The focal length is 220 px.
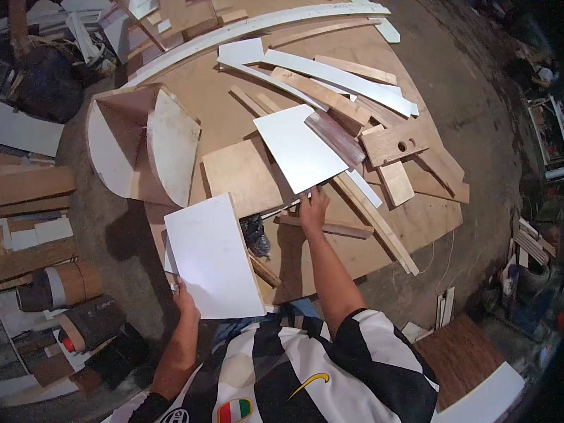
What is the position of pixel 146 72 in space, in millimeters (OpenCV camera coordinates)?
(-578, -614, 660)

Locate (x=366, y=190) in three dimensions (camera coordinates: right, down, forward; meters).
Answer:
(0.286, -0.070, 0.690)

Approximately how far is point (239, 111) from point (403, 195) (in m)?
0.65

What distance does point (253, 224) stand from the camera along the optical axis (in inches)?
26.44

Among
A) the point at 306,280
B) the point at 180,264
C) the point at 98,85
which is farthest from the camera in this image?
the point at 98,85

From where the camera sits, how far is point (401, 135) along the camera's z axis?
66.4cm

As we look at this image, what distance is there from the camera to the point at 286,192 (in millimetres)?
694

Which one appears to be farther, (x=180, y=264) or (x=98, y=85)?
(x=98, y=85)

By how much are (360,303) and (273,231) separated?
373 millimetres

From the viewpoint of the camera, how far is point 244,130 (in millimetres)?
711

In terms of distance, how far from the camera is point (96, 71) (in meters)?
1.31

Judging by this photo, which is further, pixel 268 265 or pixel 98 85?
pixel 98 85

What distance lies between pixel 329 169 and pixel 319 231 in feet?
0.67

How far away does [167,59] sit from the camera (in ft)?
2.16

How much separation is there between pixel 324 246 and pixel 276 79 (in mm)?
589

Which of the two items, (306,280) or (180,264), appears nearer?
(180,264)

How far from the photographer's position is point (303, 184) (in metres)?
0.63

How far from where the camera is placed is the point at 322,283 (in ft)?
1.62

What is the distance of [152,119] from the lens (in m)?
0.41

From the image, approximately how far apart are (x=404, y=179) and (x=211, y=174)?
2.182ft

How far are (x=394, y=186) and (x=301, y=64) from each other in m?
0.55

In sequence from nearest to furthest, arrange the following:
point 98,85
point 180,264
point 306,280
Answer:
point 180,264 < point 306,280 < point 98,85

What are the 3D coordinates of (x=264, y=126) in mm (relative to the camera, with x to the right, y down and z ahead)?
(-52, -264, 635)
